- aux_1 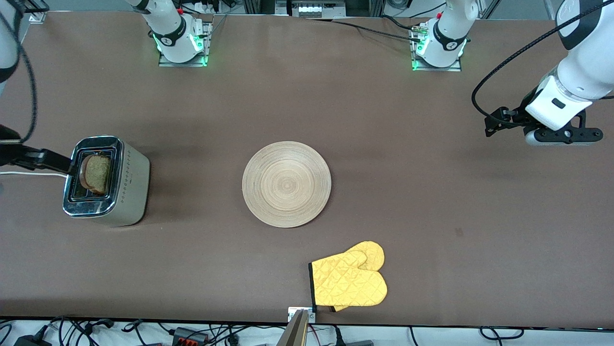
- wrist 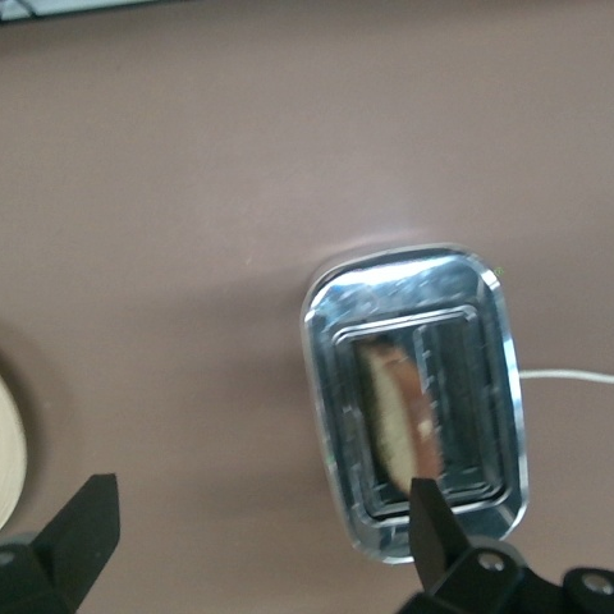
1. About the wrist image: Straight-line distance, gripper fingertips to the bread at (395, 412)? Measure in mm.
228 mm
